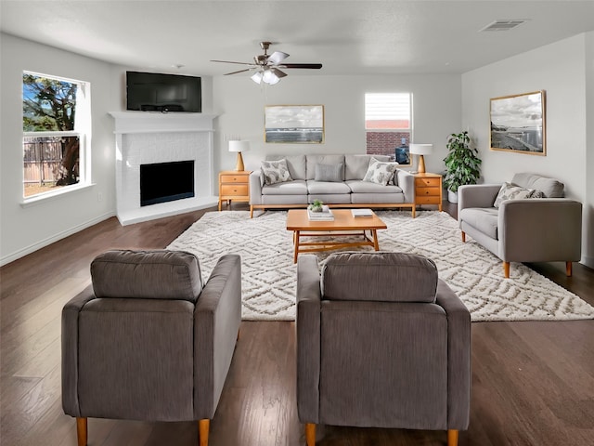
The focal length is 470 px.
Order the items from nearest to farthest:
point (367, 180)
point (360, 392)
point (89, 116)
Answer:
point (360, 392)
point (89, 116)
point (367, 180)

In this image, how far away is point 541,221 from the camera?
4145 mm

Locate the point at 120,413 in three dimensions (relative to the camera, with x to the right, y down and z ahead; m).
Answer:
(-0.71, 0.76, 1.88)

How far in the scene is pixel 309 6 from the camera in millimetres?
3752

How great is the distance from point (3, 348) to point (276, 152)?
247 inches

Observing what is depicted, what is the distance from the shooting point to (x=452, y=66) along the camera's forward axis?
23.8ft

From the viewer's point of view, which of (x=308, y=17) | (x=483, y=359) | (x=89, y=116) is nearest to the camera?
(x=483, y=359)

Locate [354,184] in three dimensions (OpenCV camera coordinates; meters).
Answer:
(0.90, -0.61, 7.40)

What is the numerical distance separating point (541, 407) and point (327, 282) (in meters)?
1.22

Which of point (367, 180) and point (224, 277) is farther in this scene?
point (367, 180)

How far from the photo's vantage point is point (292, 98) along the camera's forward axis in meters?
8.43

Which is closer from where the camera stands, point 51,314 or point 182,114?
point 51,314

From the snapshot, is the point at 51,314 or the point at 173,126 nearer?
the point at 51,314

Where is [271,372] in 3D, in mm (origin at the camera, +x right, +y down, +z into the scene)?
(-139, 812, 2555)

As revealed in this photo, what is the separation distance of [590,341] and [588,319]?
394mm

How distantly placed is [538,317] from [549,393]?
1.09 meters

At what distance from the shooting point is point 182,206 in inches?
306

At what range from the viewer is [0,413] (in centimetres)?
214

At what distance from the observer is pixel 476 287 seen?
3895 millimetres

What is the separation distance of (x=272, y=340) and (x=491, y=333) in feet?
4.67

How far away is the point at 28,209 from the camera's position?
519 centimetres

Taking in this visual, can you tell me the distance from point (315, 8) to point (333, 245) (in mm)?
2382

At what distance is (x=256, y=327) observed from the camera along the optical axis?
315 centimetres
